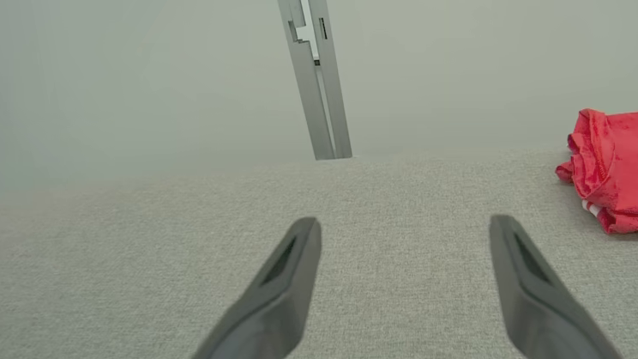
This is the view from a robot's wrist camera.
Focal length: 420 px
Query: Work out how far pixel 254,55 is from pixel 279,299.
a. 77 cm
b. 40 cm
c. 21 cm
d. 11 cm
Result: a. 77 cm
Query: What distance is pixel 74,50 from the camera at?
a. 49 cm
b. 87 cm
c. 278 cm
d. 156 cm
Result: b. 87 cm
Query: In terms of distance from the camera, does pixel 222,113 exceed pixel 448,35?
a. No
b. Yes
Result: b. Yes
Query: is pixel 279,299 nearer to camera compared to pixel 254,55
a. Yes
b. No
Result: a. Yes
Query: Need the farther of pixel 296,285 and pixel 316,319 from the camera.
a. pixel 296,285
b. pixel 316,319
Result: b. pixel 316,319
